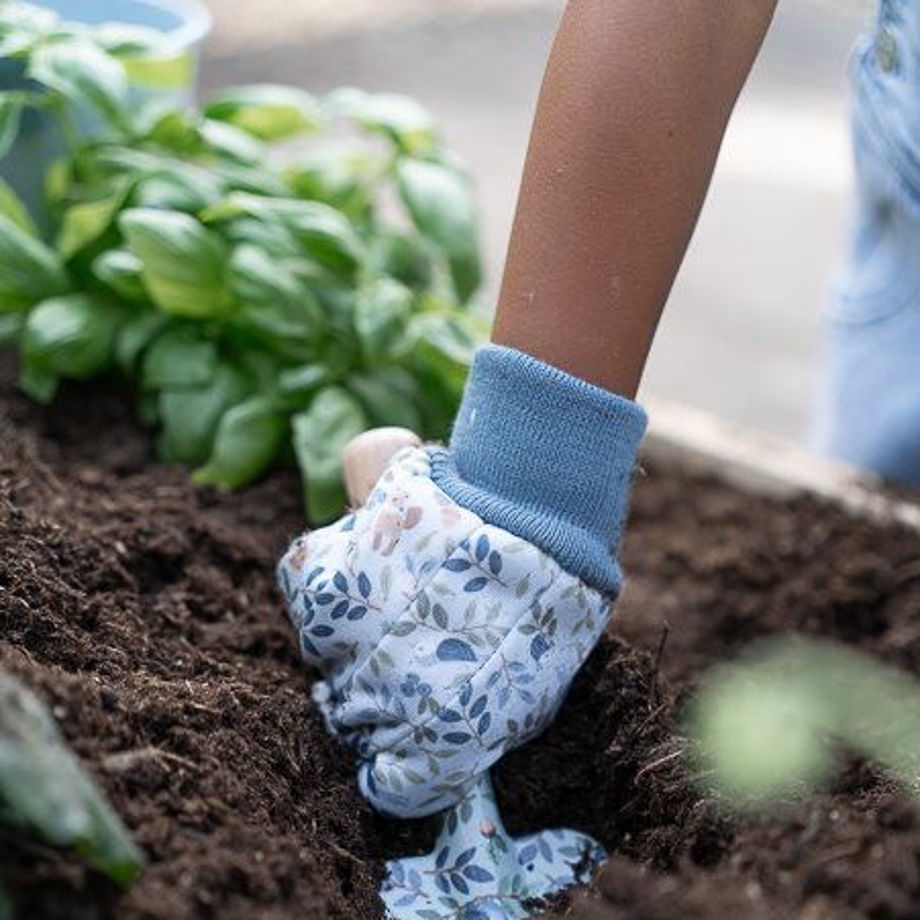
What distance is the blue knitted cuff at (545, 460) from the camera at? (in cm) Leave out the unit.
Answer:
75.8
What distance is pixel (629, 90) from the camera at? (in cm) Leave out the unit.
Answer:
74.6
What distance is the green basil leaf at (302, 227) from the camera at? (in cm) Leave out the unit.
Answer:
100.2
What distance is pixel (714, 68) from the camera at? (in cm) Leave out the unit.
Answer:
75.5
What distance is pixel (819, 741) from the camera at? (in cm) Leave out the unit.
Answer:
78.2
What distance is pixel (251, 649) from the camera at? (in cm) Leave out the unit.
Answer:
83.0
